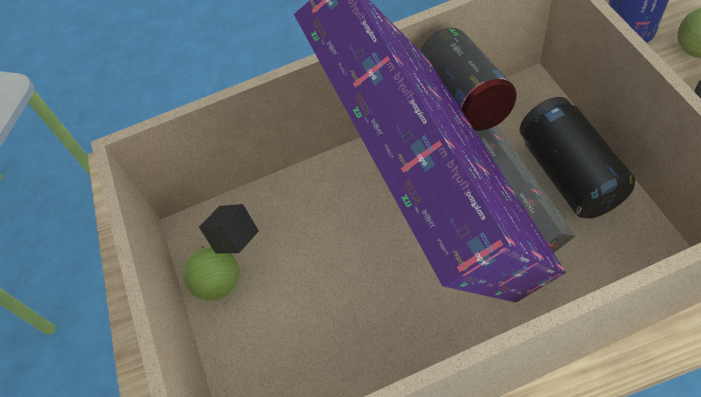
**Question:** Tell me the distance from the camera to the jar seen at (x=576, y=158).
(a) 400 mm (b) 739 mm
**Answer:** b

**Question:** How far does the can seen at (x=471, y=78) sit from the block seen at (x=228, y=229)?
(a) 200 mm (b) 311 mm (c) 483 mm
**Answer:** b

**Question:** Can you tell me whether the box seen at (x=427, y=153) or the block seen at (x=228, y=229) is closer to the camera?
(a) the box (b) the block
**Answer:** a

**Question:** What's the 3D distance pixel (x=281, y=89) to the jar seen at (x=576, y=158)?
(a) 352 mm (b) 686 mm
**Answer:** a

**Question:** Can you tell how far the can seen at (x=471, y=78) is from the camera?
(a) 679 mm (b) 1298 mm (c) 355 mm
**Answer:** a

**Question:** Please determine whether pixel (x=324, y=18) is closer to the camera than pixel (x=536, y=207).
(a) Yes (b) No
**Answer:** a

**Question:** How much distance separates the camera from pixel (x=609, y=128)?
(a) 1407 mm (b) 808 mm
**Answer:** b

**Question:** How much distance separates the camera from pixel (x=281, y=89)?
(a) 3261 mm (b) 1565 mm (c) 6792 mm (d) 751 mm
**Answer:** d

